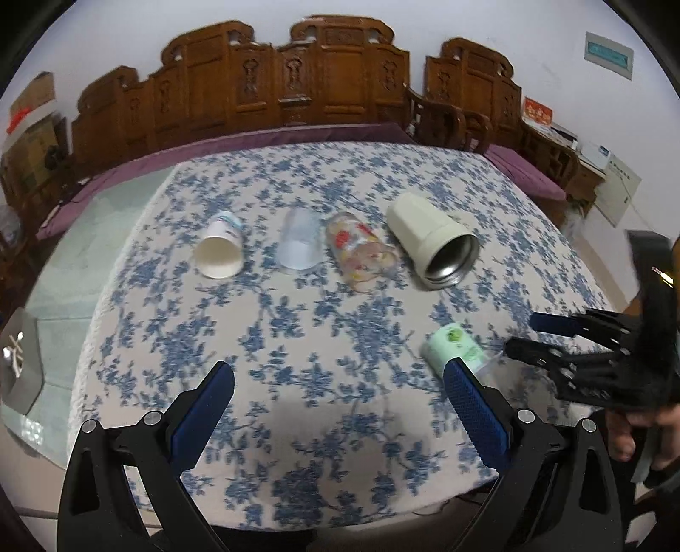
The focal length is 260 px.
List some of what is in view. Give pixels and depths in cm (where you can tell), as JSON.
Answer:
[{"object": "white paper cup", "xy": [221, 253], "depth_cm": 31.5}, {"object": "flower-printed glass", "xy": [364, 255]}, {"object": "pale blue plastic cup", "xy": [300, 246], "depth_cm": 32.1}, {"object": "cream steel-lined tumbler", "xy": [434, 240], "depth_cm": 28.8}, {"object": "round table", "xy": [298, 425], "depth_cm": 22.5}]

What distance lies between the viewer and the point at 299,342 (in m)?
0.284

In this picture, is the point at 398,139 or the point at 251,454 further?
the point at 398,139

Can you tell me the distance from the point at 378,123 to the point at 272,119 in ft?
1.797

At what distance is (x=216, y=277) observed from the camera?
334mm

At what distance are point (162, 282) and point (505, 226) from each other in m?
0.634

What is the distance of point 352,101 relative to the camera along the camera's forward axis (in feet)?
3.539

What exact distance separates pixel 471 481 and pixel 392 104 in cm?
148.6

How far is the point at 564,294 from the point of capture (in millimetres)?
344

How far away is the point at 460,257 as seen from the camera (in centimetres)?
33.9

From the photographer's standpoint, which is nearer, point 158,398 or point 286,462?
point 286,462

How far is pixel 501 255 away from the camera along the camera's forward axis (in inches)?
15.49

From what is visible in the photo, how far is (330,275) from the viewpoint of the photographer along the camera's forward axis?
0.348 m

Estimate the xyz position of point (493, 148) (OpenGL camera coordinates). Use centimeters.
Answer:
(85.4, 78.3, -111.5)

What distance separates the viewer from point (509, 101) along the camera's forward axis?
1.050m

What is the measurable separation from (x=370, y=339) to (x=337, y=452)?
0.426 feet

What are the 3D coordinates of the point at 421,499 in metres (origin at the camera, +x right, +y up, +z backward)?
(0.077, -0.199, -0.178)

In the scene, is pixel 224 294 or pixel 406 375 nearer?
pixel 406 375
